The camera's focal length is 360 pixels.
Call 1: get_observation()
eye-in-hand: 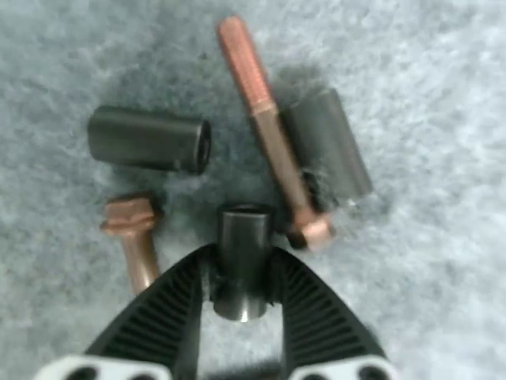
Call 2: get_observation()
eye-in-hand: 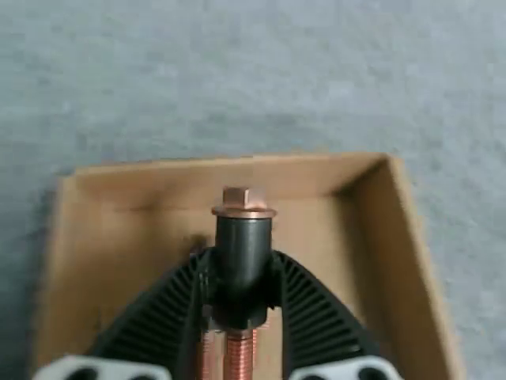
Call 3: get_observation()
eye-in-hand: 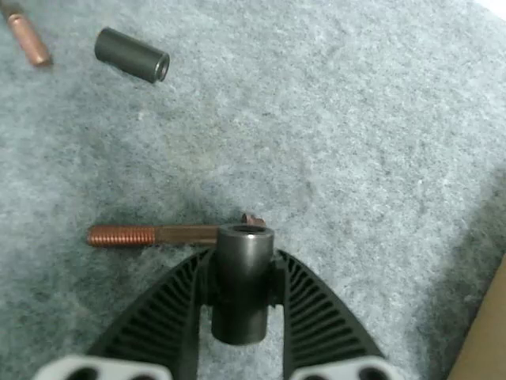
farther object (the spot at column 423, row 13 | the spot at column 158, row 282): spot at column 423, row 13
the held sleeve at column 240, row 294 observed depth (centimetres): 11.4
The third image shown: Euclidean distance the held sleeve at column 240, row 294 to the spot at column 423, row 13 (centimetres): 29.7
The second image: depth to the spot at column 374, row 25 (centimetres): 28.5
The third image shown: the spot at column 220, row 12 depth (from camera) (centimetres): 23.2
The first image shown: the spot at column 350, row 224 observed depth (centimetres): 12.0
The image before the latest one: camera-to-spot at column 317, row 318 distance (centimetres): 9.3
